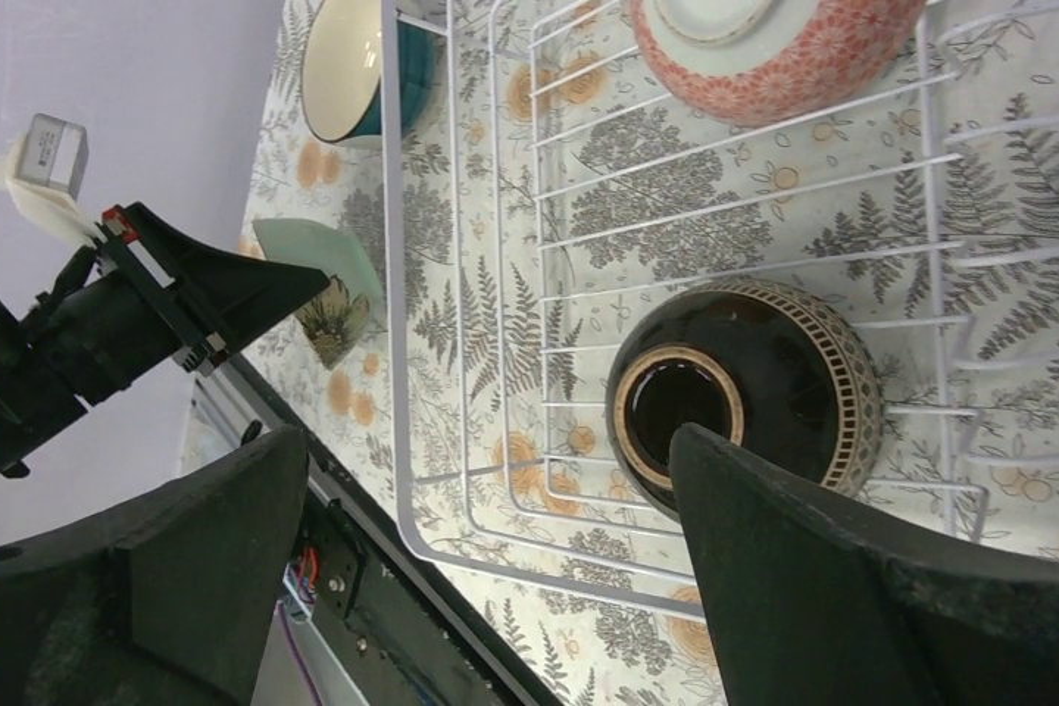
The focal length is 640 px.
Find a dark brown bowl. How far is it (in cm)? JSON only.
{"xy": [803, 368], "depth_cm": 22.4}
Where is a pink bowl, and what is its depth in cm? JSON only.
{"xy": [774, 59], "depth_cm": 23.0}
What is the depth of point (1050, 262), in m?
0.227
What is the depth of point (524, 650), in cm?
41.1
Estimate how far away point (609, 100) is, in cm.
36.0
